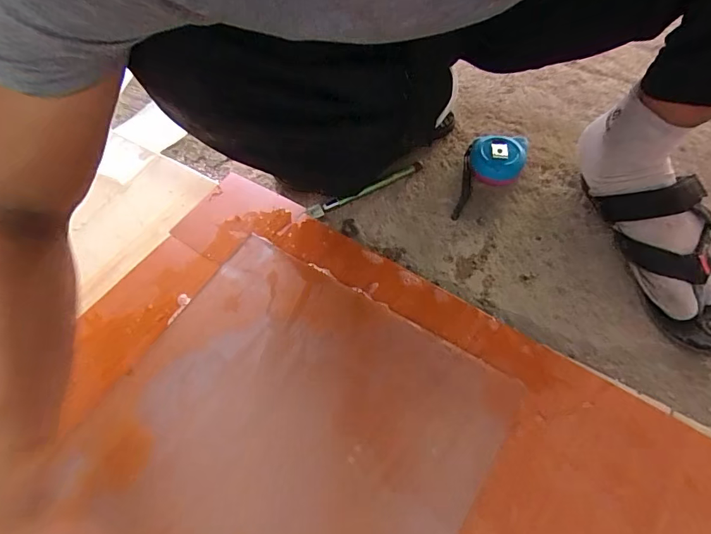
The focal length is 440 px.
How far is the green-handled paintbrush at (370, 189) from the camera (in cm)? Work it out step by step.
Opposite edges: (308, 215), (423, 166)
Physical size across the view ≈ 15.7 cm
Size in pixels = √((423 - 308)² + (215 - 166)²) = 125 px
Distance from the camera = focal length × physical size / size in pixels = 440 × 15.7 / 125 = 55.3 cm
